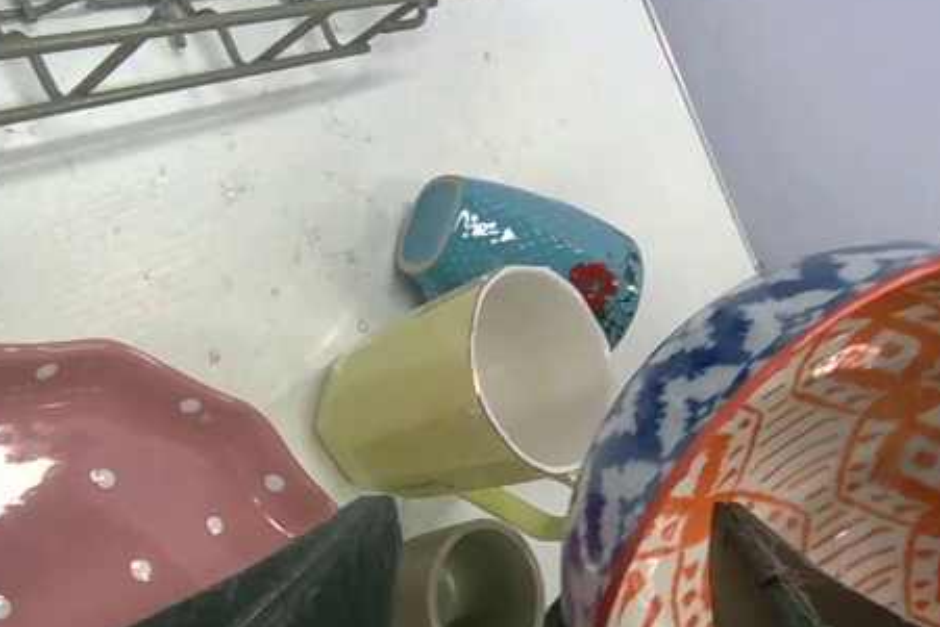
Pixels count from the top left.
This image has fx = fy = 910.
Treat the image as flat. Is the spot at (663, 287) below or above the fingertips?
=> above
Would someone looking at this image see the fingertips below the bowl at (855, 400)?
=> yes
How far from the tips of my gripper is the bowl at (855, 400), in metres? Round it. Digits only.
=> 0.08
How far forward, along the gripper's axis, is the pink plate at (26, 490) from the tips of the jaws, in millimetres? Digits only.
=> 63
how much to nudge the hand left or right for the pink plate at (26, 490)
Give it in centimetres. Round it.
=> left: 16
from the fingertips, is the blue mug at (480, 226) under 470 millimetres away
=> yes
